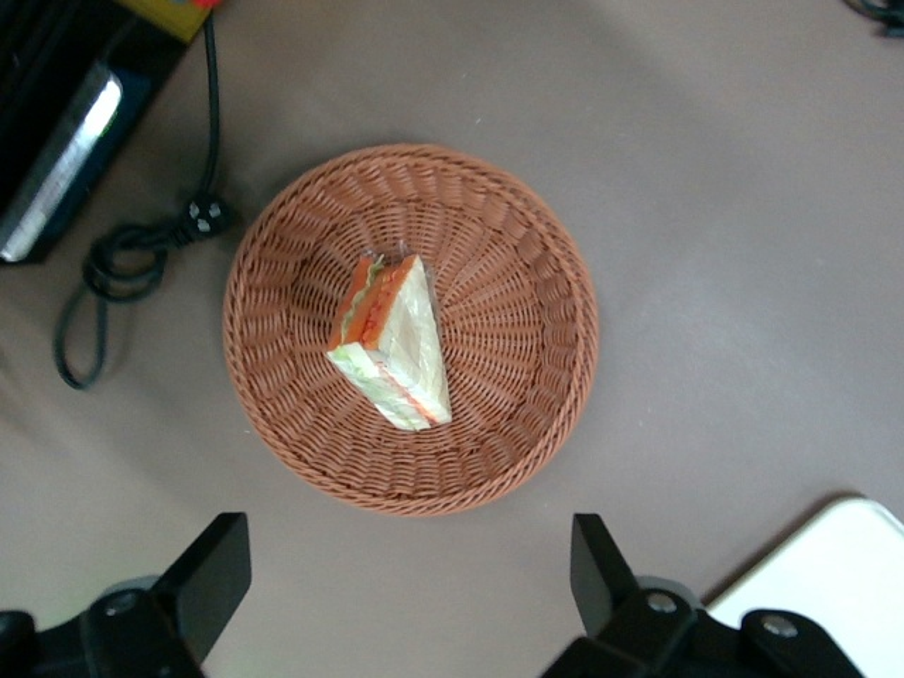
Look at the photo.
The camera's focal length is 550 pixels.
For the basket at 544,281, the width is 28.8 cm.
The camera's distance to the basket at 544,281 comes out to 43.4 cm.
